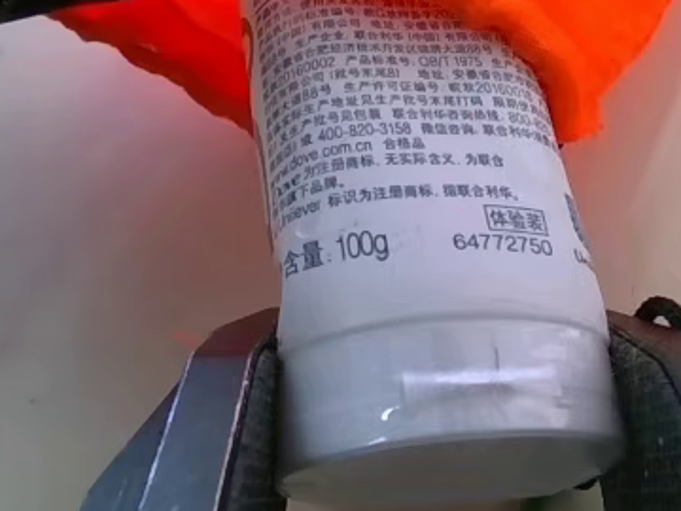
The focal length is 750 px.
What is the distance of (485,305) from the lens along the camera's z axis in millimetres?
72

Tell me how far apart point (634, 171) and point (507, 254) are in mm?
84

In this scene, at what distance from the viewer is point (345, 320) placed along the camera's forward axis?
0.073 metres

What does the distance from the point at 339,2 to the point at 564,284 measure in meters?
0.042

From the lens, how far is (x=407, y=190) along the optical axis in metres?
0.078

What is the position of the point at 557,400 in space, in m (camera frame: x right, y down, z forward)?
(0.020, 0.014, 0.069)

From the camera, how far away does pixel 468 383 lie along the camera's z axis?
0.222 ft

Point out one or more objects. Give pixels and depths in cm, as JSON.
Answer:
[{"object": "white tube", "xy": [417, 226], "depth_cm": 7.6}]

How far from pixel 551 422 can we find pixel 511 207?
0.077 ft

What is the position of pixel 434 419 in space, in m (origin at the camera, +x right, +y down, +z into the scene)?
(0.008, 0.015, 0.066)

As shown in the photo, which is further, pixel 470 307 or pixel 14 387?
pixel 14 387

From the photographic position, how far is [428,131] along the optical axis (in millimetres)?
81

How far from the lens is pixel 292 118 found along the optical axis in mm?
87

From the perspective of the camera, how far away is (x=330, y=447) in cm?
6.8

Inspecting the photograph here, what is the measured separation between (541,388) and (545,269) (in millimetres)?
13

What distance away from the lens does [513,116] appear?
0.087 metres

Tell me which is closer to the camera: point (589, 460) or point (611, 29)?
point (589, 460)
